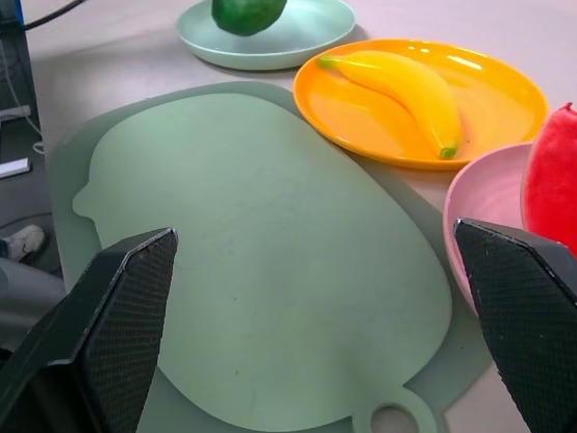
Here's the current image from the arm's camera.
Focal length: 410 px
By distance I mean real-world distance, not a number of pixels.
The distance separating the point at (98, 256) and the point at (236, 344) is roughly 5.2 inches.
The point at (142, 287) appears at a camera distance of 3.0 inches.
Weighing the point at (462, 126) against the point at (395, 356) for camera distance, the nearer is the point at (395, 356).
